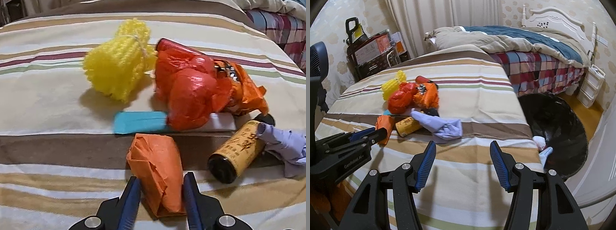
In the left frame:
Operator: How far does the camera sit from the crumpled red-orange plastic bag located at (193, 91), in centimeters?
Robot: 12.7
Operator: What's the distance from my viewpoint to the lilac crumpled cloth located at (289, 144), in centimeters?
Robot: 13.1
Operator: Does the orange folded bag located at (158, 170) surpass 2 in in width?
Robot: no
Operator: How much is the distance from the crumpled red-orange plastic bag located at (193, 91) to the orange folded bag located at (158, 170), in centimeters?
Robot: 5.2
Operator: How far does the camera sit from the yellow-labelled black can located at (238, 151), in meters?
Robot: 0.128
